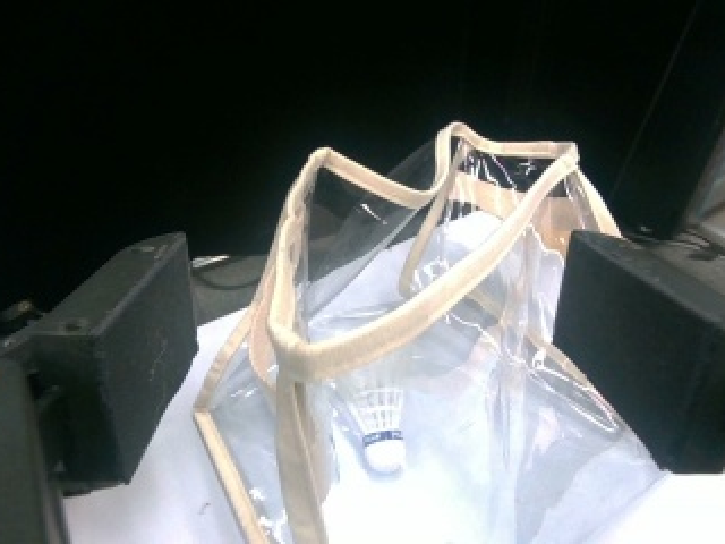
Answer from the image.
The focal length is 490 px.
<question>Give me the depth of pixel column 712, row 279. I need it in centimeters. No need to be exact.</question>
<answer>144 centimeters</answer>
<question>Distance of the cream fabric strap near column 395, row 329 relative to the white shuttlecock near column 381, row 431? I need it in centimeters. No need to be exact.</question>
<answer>23 centimeters</answer>
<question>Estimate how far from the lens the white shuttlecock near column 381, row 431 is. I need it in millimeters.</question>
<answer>339 millimeters</answer>
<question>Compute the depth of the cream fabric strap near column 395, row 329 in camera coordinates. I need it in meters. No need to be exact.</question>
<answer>0.13 meters</answer>
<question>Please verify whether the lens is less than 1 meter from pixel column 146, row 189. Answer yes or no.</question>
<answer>yes</answer>
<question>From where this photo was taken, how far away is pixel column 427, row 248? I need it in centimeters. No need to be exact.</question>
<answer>39 centimeters</answer>
